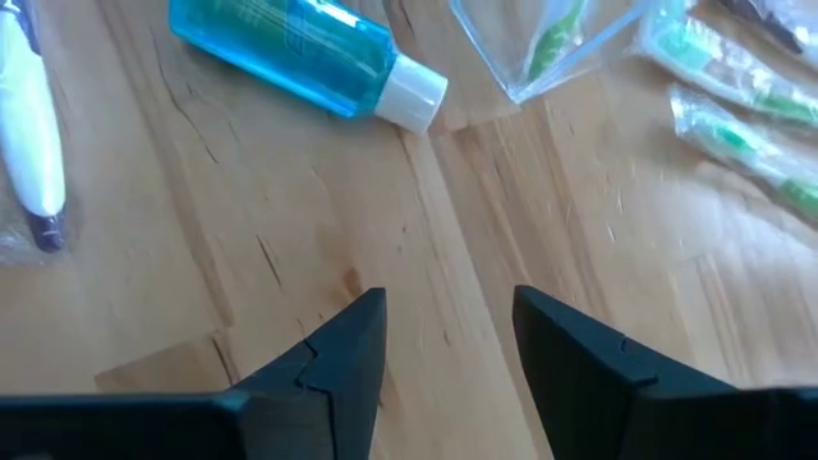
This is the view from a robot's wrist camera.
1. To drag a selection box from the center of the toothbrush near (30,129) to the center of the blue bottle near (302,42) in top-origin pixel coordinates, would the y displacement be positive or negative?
negative
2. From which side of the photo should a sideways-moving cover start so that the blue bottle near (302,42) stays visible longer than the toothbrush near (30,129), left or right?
left
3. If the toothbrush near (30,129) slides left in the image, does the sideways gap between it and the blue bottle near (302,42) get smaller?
no
